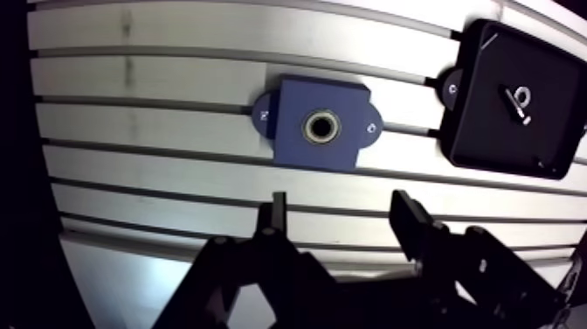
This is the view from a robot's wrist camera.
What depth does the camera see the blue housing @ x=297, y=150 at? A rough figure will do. It's 29cm away.
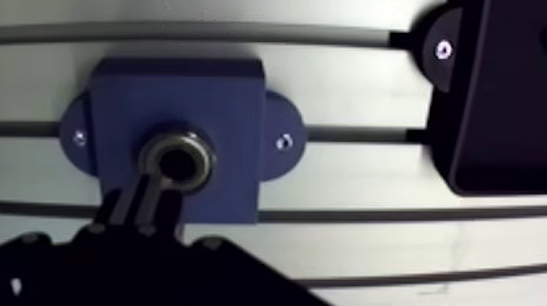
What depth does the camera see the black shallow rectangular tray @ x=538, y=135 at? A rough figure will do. It's 26cm away.
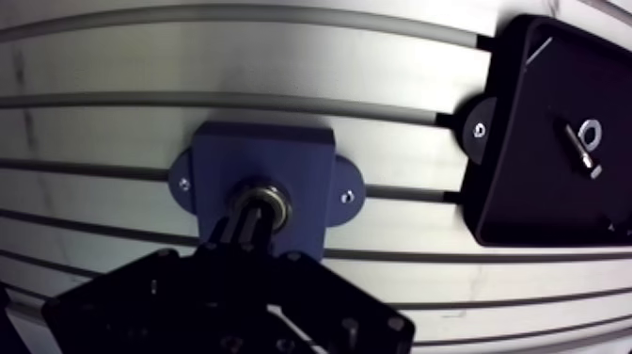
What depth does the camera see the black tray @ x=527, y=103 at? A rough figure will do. It's 19cm away.
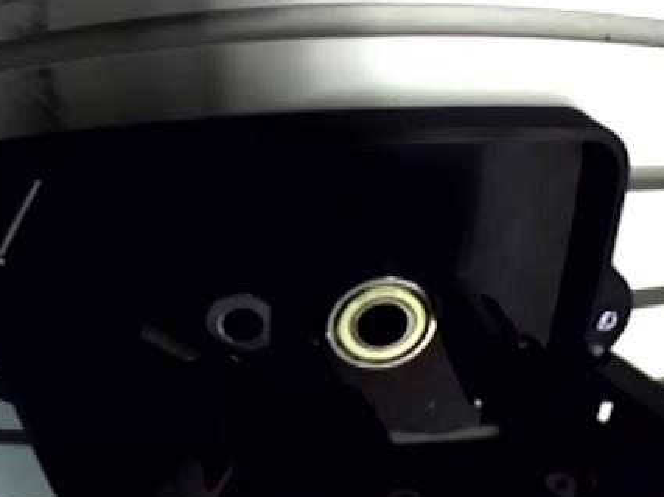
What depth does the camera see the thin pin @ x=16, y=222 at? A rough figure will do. It's 16cm away.
